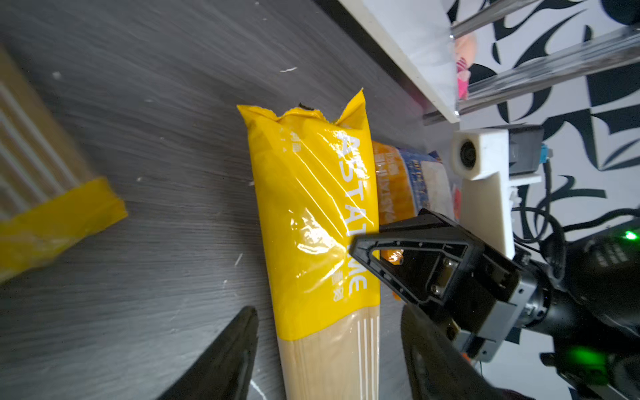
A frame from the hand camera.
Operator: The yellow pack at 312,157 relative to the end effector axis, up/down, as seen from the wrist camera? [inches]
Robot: up 1.7 in
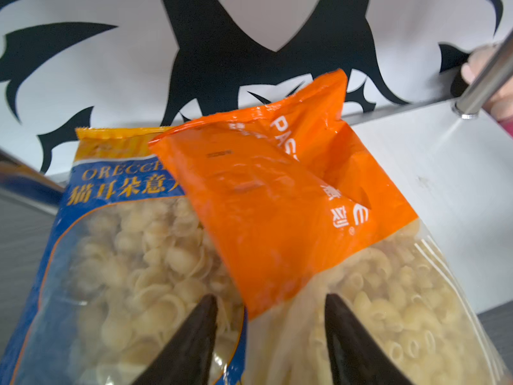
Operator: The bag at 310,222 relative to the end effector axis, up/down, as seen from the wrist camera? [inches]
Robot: up 0.5 in
